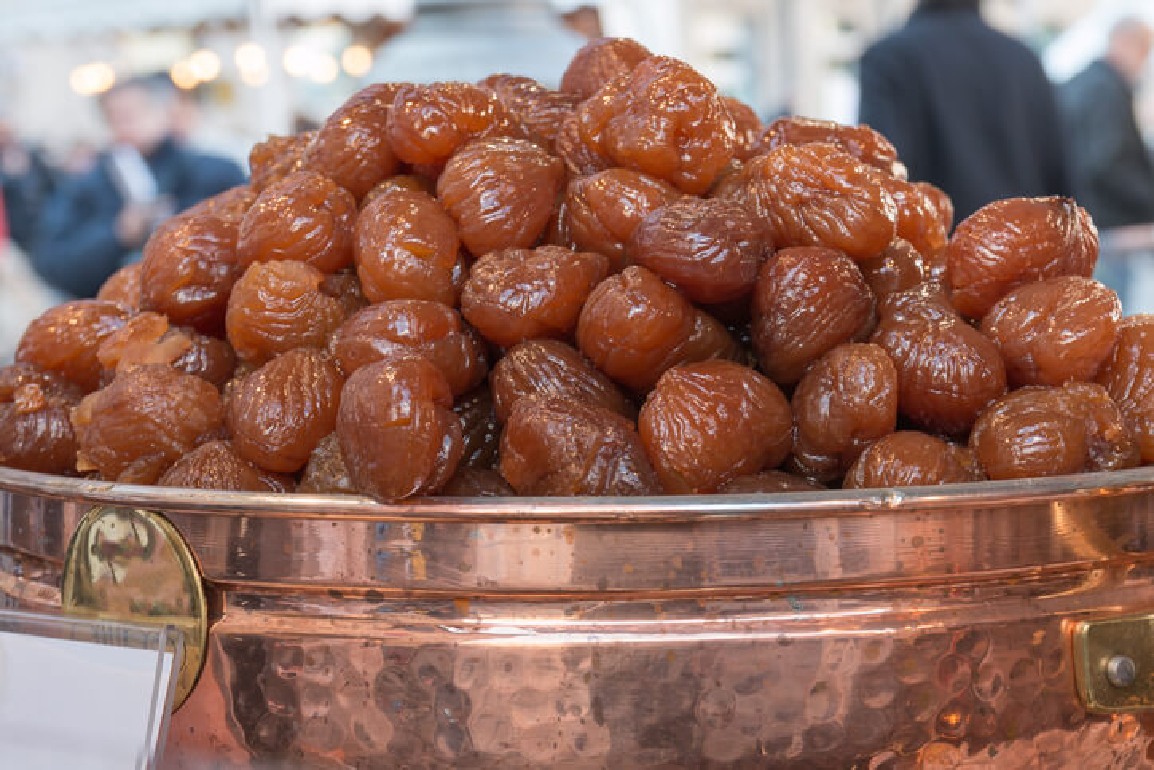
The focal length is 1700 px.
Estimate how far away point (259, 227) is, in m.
0.385
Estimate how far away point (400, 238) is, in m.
0.378
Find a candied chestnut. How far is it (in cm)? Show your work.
Position in the image: (820, 200)
Opposite edges: (740, 174), (896, 225)
Span in pixels = sqrt((896 - 740)**2 + (225 - 174)**2) = 164 px
Actual span ~ 3.7 cm
Depth = focal length * actual span / span in pixels = 1700 * 3.7 / 164 = 38.4 cm
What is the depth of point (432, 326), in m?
0.374
